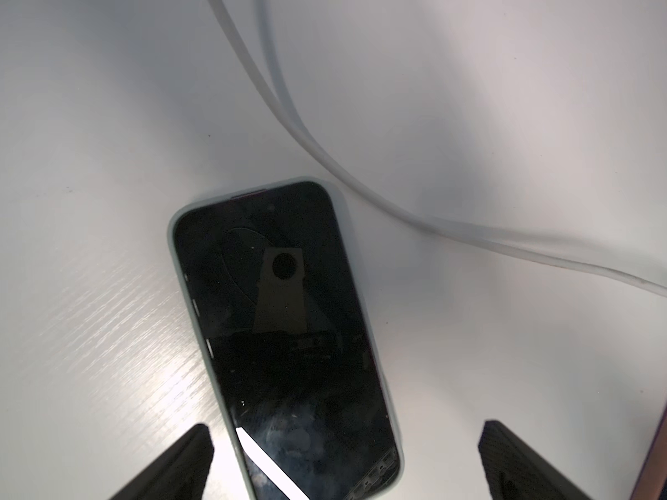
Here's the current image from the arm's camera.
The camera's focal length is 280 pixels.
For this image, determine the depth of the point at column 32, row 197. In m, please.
It's roughly 0.118 m from the lens.
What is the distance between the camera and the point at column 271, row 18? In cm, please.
About 13.7 cm.
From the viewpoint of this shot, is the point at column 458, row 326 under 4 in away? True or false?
False.
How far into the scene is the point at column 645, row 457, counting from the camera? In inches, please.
Approximately 6.7 in.
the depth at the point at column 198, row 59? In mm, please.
Roughly 131 mm from the viewpoint.
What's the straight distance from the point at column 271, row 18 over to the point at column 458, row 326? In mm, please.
171 mm
